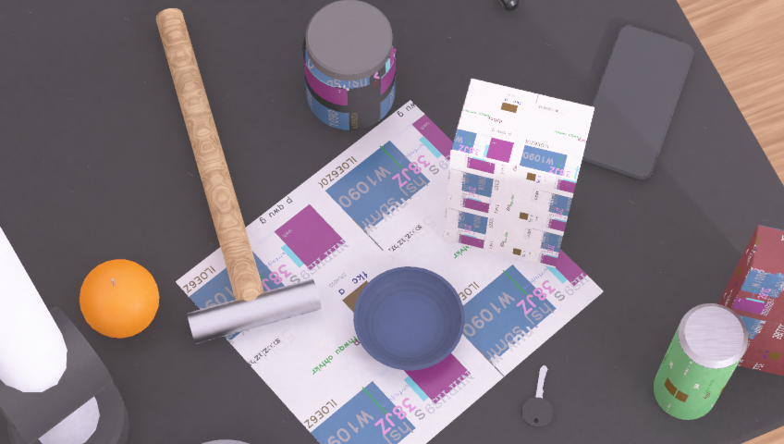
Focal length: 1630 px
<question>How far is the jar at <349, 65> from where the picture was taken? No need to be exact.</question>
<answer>1.4 m.</answer>
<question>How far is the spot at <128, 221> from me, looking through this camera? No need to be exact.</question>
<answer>1.4 m.</answer>
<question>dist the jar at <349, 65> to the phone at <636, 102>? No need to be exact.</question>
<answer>0.3 m.</answer>
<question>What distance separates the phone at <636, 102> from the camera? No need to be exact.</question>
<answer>1.5 m.</answer>
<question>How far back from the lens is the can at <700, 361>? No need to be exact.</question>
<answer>1.2 m.</answer>
